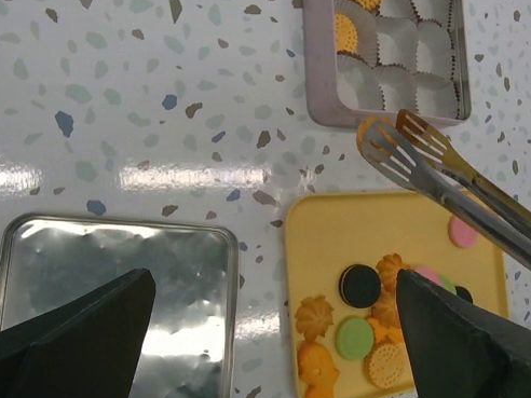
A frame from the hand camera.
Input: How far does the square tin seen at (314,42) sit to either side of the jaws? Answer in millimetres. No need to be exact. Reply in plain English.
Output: My estimate is 29 millimeters right.
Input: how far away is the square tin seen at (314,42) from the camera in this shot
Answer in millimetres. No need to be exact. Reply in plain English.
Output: Close to 428 millimeters.
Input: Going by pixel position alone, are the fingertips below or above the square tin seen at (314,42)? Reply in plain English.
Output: In the image, the fingertips are below the square tin seen at (314,42).
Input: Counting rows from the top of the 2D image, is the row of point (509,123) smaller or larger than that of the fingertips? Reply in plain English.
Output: The row number is smaller for point (509,123).
